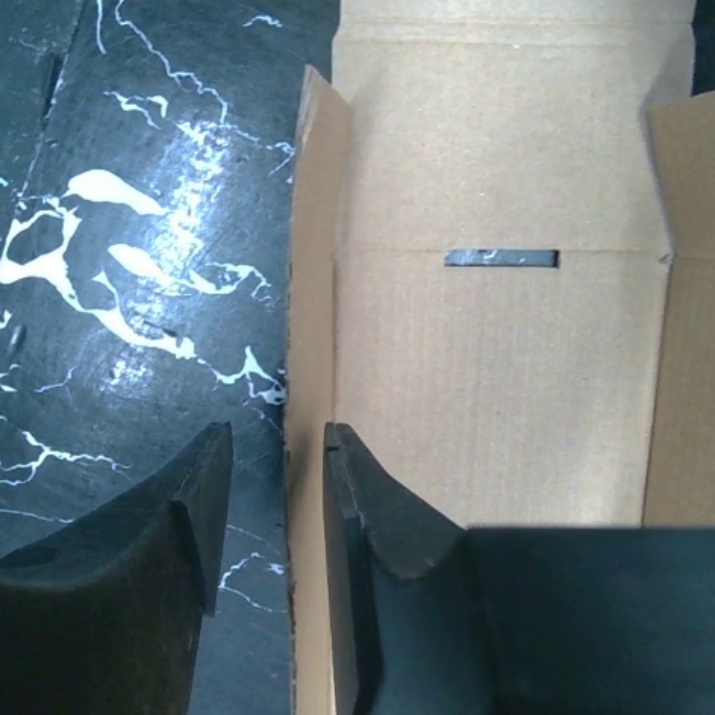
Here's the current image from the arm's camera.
**How far is the box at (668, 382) in front of your fingers, counting only the gripper's forward direction?**
~2.1 cm

**How much left-right adjustment before the fingers are lined up with the box?**
10.2 cm to the right

